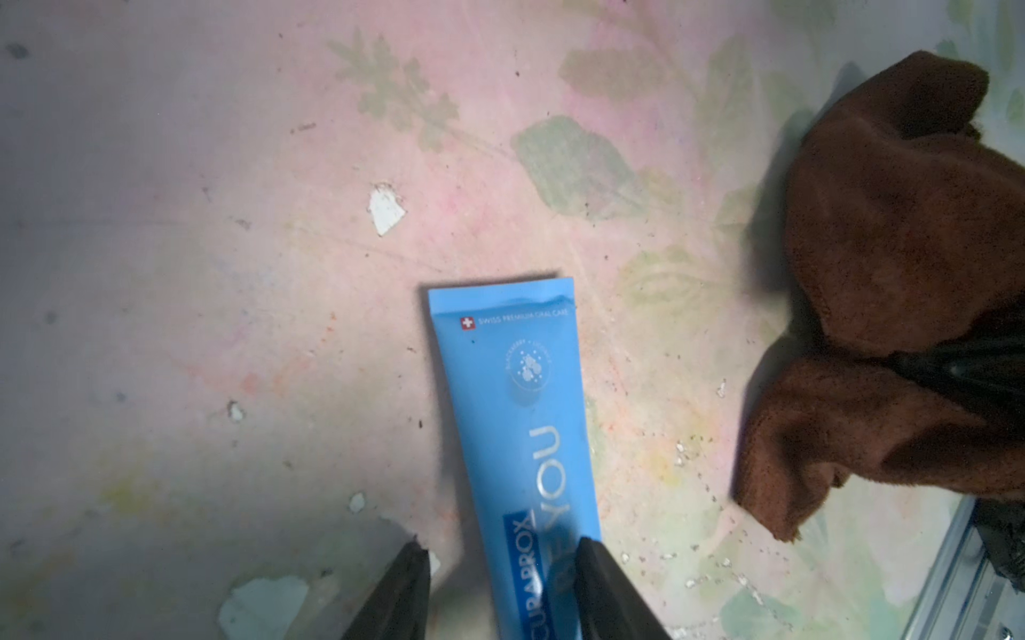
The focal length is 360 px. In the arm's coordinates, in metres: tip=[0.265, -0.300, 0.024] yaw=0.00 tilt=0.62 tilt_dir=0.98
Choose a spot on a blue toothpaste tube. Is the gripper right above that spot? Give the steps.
Blue toothpaste tube: at (503, 327)
Where the gripper would land: (503, 538)
Error right in the picture ≈ 0.000 m
Error up in the picture ≈ 0.053 m
Picture right, in the arm's axes = (cos(yaw), sin(yaw)) = (cos(0.00), sin(0.00)) = (1.000, 0.000)
Picture up, in the arm's axes = (-sin(yaw), cos(yaw)) = (0.000, 1.000)
Move = error right × picture right + error up × picture up = 0.000 × (1.000, 0.000) + 0.053 × (0.000, 1.000) = (0.000, 0.053) m
New position = tip + move = (0.265, -0.300) + (0.000, 0.053) = (0.265, -0.247) m
Distance to move = √(0.000² + 0.053²) = 0.053 m
Lined up (within 0.02 m)? 0.053 ≥ 0.02, so no
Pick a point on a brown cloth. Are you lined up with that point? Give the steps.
Brown cloth: at (905, 203)
Where the gripper would land: (503, 538)
Error right in the picture ≈ 0.137 m
Error up in the picture ≈ 0.094 m
Picture right, in the arm's axes = (cos(yaw), sin(yaw)) = (cos(0.00), sin(0.00)) = (1.000, 0.000)
Picture up, in the arm's axes = (-sin(yaw), cos(yaw)) = (0.000, 1.000)
Move = error right × picture right + error up × picture up = 0.137 × (1.000, 0.000) + 0.094 × (0.000, 1.000) = (0.137, 0.094) m
New position = tip + move = (0.265, -0.300) + (0.137, 0.094) = (0.402, -0.206) m
Distance to move = √(0.137² + 0.094²) = 0.166 m
Lined up (within 0.02 m)? 0.166 ≥ 0.02, so no
